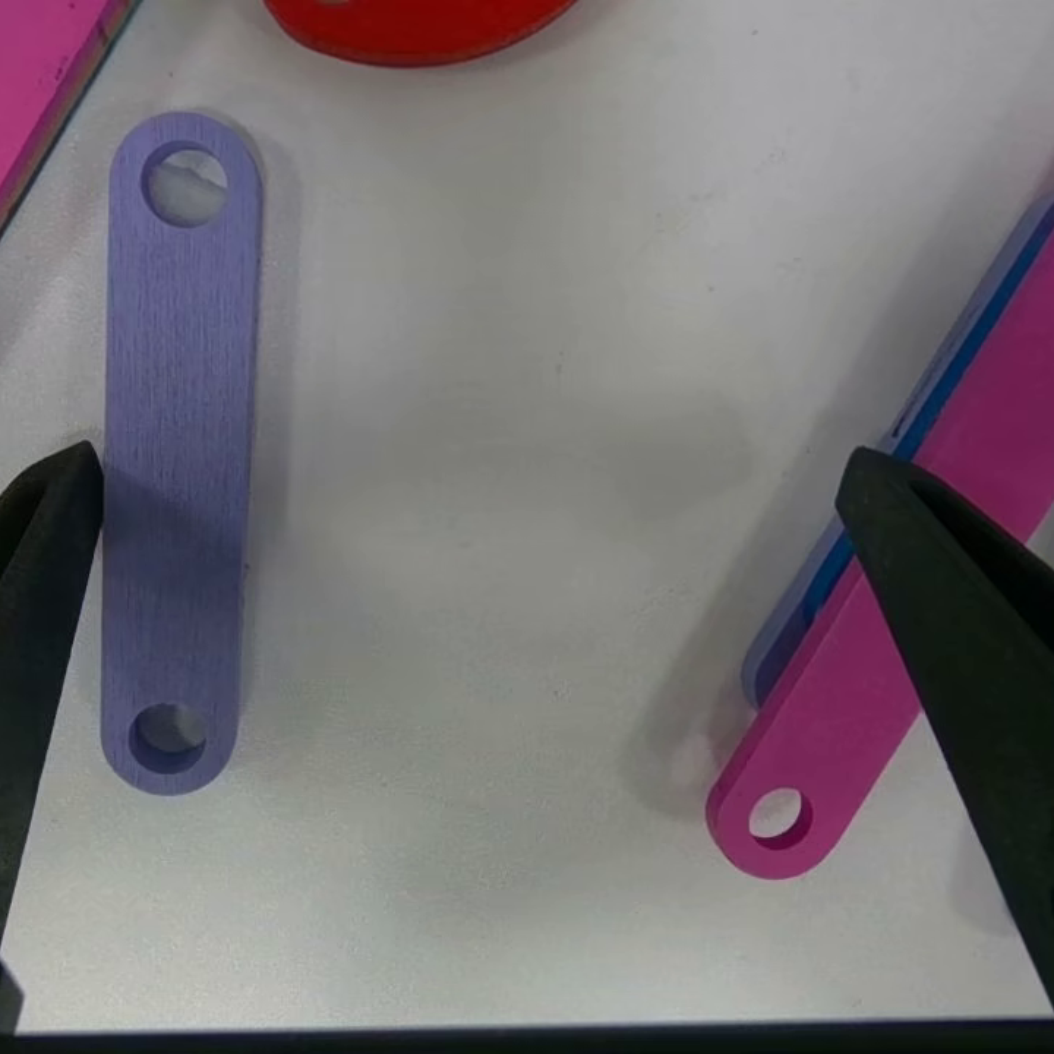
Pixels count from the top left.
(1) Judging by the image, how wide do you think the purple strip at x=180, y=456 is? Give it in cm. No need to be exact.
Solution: approx. 2 cm
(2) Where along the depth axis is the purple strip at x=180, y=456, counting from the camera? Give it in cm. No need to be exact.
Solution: approx. 12 cm
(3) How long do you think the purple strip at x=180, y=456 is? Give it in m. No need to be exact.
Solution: approx. 0.09 m
